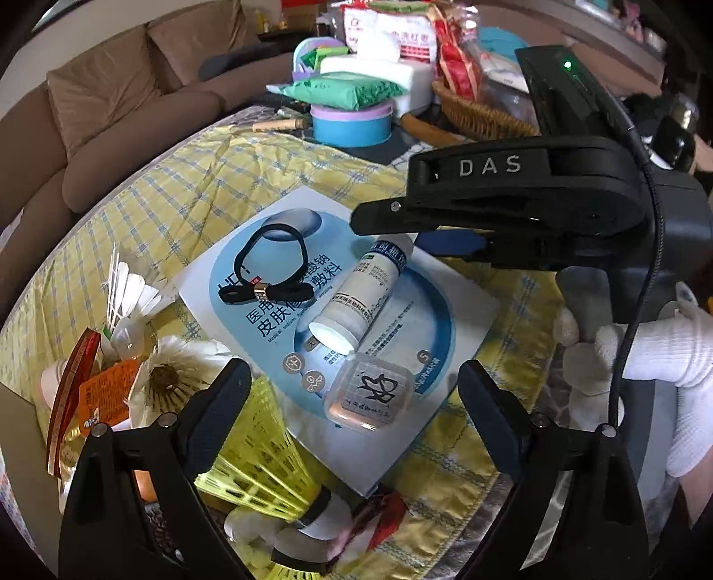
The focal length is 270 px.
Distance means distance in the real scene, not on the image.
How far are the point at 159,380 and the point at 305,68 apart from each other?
56.6 cm

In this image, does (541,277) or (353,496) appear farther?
(541,277)

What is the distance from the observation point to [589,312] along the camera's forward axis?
0.08m

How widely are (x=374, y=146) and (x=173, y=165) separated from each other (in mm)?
290

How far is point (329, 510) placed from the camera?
91 millimetres

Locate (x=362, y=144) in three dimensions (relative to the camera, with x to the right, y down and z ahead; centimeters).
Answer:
(1.1, -17.6, 30.4)

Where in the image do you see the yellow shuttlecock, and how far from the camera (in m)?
[259, 464], 0.088 m

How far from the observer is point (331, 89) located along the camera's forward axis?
0.26 meters

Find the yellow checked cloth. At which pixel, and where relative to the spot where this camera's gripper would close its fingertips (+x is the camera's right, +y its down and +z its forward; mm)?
(223, 179), offset (-149, -160, 141)

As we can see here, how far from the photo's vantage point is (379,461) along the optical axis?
106mm

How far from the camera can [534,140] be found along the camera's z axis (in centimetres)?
6.1

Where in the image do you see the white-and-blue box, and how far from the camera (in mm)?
(450, 321), 144 mm

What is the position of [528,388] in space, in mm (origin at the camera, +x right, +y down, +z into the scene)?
(109, 62, 139)

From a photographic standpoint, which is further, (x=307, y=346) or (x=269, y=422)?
(x=307, y=346)

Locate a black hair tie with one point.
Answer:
(272, 263)

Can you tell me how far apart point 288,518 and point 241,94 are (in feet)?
3.69

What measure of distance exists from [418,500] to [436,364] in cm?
7.5

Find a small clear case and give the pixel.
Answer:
(370, 395)

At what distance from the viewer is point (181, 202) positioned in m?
0.25

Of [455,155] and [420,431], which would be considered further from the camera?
[420,431]

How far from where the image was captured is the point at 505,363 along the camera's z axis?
0.489 ft

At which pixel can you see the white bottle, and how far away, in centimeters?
(357, 295), 13.1 centimeters

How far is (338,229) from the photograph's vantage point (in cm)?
18.6
